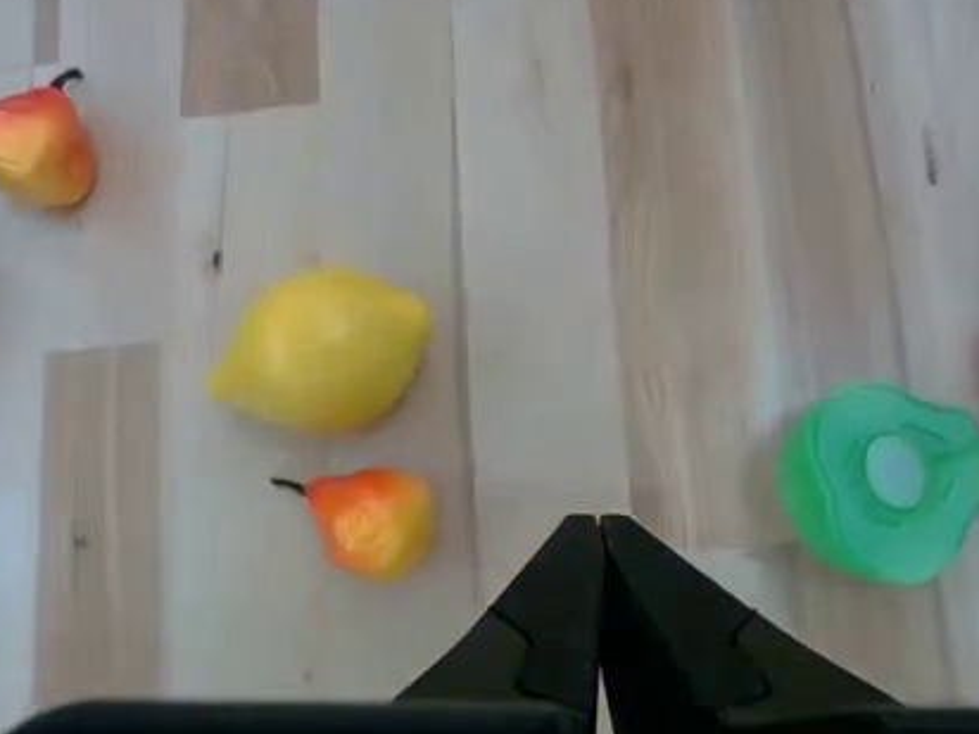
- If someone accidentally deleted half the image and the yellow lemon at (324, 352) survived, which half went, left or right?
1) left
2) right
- 2) right
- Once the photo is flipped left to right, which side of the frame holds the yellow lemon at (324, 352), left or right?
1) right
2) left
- 1) right
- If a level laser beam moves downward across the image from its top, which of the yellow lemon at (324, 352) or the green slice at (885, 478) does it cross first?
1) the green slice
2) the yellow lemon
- 2) the yellow lemon
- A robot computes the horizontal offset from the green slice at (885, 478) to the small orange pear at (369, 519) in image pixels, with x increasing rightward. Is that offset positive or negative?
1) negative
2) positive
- 1) negative
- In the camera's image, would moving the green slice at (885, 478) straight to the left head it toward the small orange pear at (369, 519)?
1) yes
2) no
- 1) yes
